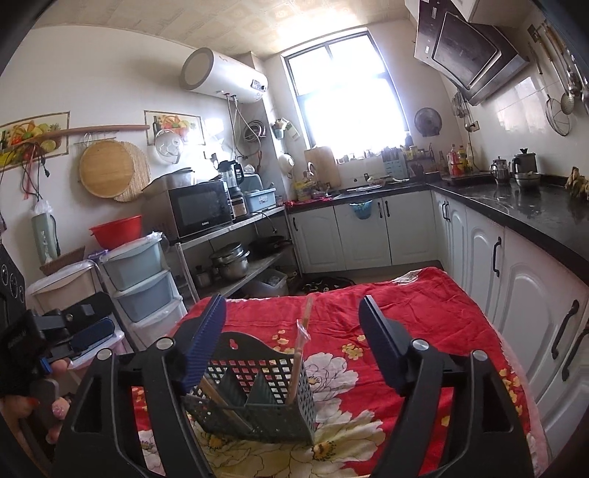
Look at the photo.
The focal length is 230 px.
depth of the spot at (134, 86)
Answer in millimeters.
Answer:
1041
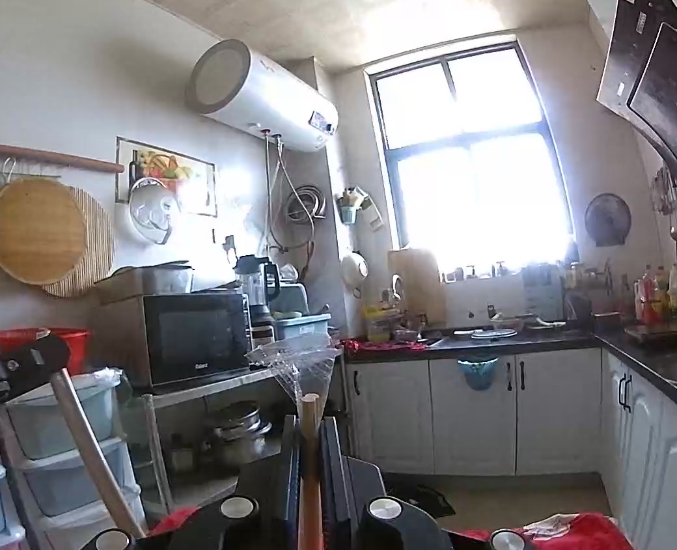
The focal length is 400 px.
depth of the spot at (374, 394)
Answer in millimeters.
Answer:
1930
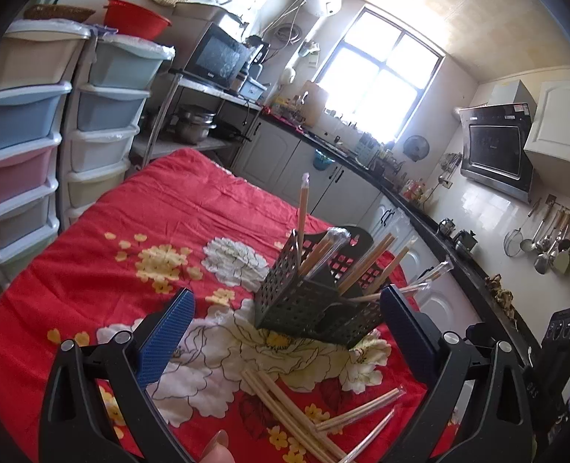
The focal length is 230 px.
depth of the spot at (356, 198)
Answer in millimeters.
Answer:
1928
